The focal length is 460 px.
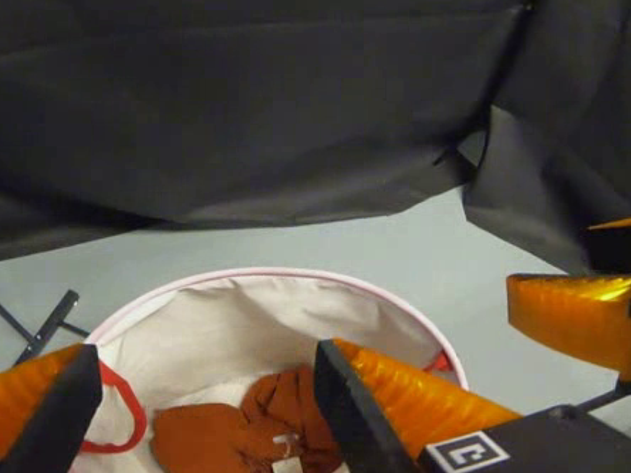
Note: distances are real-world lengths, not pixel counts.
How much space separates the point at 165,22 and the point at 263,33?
150 mm

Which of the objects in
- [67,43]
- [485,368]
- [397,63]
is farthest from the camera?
[485,368]

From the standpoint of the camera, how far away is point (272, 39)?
609 millimetres

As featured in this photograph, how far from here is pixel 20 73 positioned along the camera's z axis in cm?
48.4

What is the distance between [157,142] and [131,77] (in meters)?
0.151

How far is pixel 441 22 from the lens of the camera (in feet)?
2.363

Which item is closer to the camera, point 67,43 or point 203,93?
point 67,43

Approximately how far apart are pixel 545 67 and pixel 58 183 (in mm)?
1065

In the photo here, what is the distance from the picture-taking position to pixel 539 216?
3.686 ft

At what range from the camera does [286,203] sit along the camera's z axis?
0.996 meters

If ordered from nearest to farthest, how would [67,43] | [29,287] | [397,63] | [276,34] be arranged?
[67,43] < [276,34] < [397,63] < [29,287]

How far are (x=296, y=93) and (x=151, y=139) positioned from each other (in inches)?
10.17

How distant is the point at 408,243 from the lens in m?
1.183

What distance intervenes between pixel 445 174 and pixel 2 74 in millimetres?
1058

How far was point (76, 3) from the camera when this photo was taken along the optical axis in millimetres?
435

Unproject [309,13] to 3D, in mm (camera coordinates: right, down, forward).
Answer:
(4, -367, 595)

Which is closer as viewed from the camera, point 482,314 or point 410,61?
point 410,61

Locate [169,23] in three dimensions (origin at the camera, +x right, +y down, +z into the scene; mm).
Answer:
(-187, -321, 519)

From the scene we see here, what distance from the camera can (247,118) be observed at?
2.389 feet

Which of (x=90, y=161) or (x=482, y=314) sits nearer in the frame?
(x=90, y=161)

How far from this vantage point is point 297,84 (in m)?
0.706

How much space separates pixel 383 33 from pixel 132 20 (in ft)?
1.353

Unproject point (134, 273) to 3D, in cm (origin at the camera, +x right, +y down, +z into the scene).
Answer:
(-41.2, 11.0, 99.8)
